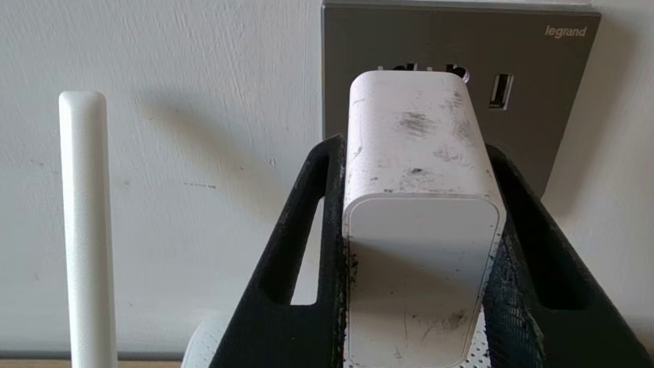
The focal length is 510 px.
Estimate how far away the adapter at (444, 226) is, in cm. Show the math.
True size ≈ 3.1 cm
Opposite edges: (342, 226), (504, 226)
Size in pixels = 504 - 342 = 162 px
Distance from the camera = focal length · true size / size in pixels = 510 · 3.1 / 162 = 9.8 cm
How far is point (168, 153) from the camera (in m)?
0.190
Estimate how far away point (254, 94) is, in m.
0.176
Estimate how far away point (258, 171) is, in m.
0.196
